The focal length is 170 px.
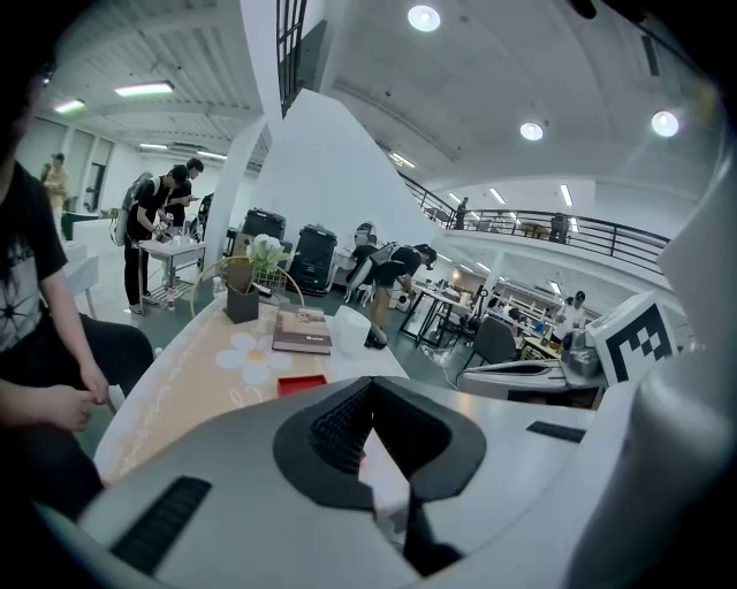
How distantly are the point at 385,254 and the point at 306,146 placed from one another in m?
2.583

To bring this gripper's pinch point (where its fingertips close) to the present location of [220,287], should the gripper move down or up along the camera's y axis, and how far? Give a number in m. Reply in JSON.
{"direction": "up", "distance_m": 0.079}

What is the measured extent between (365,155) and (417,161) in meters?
2.480

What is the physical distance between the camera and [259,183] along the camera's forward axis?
2.378m

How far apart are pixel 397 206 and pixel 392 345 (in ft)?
9.982

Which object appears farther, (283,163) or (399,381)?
(283,163)

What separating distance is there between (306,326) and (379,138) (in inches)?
225.26

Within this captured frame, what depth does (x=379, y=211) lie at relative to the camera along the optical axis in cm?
349.0

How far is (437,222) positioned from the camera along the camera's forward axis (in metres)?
5.299

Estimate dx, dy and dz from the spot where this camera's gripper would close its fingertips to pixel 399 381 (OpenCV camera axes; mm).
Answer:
(10, 0, -13)

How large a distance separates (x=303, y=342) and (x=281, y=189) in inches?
124.38

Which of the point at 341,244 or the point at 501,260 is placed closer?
the point at 341,244

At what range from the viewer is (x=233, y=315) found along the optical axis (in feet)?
1.392

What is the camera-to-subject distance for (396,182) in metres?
3.421

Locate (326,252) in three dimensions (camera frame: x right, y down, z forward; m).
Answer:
(-0.688, -0.650, 2.697)

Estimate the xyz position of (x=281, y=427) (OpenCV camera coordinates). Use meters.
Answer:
(-0.032, 0.050, 0.050)

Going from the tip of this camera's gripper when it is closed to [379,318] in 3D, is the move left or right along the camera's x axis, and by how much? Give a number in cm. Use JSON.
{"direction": "right", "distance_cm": 11.6}

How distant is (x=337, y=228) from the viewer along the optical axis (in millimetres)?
3234

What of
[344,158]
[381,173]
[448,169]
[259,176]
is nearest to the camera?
[259,176]

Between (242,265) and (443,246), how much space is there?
5929 millimetres

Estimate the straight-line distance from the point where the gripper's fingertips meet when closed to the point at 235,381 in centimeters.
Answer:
33.6

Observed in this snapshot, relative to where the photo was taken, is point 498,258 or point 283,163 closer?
point 283,163

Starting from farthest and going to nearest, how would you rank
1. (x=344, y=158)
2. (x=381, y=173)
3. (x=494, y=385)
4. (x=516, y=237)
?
(x=516, y=237)
(x=381, y=173)
(x=344, y=158)
(x=494, y=385)

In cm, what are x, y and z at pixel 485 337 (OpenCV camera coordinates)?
(117.4, 45.5, 154.2)

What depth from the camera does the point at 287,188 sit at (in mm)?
2582

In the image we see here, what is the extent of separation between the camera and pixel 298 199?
2727 millimetres

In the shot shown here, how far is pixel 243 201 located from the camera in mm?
2738
